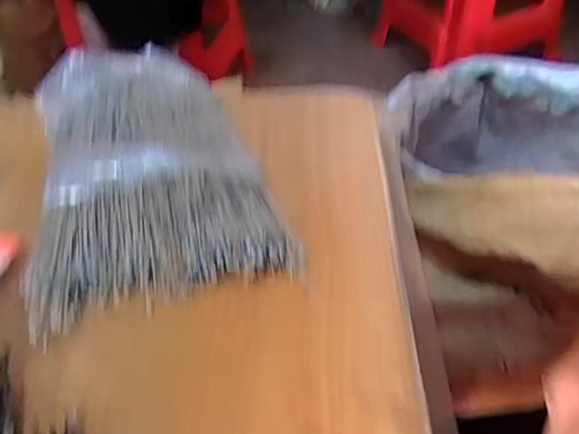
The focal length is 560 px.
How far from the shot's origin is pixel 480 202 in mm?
444

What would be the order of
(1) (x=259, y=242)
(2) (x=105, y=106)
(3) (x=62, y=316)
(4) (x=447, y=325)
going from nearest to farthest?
(3) (x=62, y=316) < (1) (x=259, y=242) < (2) (x=105, y=106) < (4) (x=447, y=325)

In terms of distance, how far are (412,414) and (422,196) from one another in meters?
0.23

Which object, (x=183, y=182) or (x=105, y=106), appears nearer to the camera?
(x=183, y=182)

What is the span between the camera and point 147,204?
1.120ft

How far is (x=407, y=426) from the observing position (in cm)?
26.6

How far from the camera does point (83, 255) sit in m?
0.32

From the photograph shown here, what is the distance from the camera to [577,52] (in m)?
1.87

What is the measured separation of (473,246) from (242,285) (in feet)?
0.72

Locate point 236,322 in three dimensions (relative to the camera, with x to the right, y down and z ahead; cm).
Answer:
(-2.9, 5.7, 30.6)

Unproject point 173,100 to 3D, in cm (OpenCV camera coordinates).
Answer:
(-8.5, -8.5, 41.2)

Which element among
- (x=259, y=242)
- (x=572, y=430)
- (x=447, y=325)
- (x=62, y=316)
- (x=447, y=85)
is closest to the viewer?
(x=572, y=430)

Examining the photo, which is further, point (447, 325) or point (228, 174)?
point (447, 325)

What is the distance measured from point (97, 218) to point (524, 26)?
5.284 ft

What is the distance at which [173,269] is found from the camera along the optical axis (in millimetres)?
326

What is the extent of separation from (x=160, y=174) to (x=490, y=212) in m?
0.26

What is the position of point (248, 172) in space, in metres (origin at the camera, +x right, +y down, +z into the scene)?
(-0.027, -0.029, 0.366)

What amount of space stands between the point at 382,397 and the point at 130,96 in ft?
0.88

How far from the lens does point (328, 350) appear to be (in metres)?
0.29

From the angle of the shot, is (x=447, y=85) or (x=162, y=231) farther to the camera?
(x=447, y=85)

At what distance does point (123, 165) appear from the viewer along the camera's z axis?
1.139ft

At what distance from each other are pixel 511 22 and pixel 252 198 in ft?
4.86

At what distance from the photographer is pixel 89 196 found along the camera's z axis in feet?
1.12
